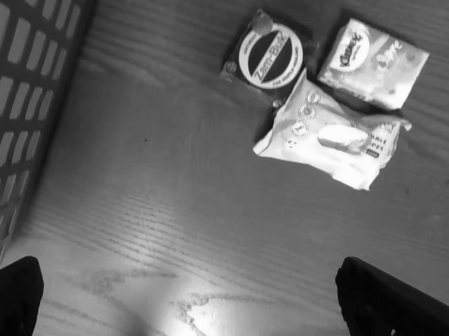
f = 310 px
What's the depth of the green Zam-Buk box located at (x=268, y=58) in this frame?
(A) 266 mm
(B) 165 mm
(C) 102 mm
(A) 266 mm
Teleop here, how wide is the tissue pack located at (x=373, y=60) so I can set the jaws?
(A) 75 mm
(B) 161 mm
(A) 75 mm
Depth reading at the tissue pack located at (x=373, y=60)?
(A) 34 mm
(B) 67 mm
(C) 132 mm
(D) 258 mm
(D) 258 mm
